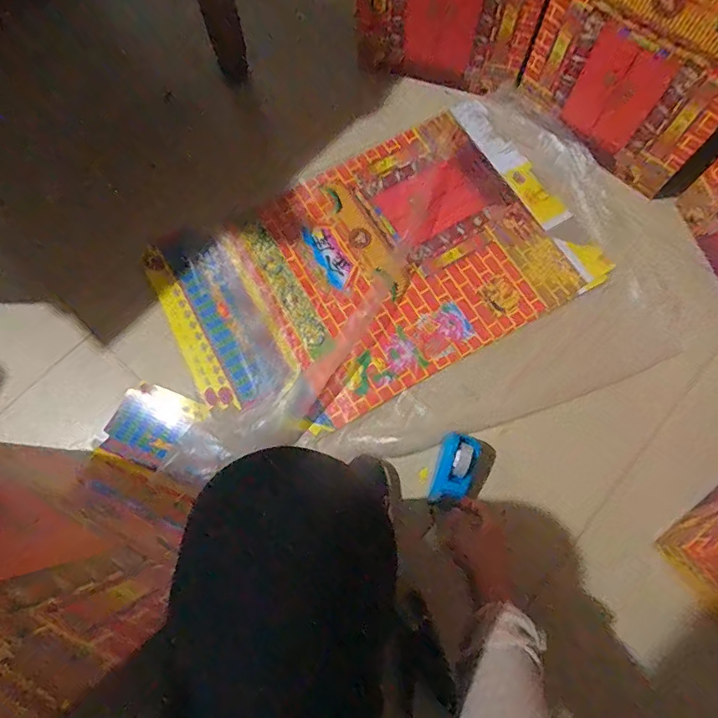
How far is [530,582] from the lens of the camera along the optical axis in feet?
2.230

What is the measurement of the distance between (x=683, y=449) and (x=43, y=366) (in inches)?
41.72

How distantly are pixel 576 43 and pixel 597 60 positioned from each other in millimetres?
43

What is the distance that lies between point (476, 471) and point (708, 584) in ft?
1.030

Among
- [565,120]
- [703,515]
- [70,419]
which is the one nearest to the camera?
[703,515]

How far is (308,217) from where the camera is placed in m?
0.851

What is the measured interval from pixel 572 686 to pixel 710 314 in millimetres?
622

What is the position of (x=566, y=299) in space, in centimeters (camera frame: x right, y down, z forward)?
(35.5, -10.2, 79.7)

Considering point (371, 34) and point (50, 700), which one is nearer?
point (50, 700)

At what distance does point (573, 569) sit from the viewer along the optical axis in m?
0.666

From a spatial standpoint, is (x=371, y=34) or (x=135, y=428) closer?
(x=135, y=428)

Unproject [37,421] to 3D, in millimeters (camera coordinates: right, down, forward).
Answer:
(-520, 101, 754)

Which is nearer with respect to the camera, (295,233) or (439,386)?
(439,386)

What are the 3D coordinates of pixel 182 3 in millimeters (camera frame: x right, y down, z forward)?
(-317, -636, 835)

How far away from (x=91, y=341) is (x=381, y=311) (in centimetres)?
50.5

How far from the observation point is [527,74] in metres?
0.839

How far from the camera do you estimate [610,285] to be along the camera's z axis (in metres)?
0.800

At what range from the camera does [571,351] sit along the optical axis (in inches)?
30.52

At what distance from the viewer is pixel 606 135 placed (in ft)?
2.685

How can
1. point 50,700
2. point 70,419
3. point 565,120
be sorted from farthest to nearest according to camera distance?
point 565,120, point 70,419, point 50,700

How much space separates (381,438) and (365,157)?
533 millimetres

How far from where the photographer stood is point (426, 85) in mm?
910

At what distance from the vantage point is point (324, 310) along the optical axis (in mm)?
804
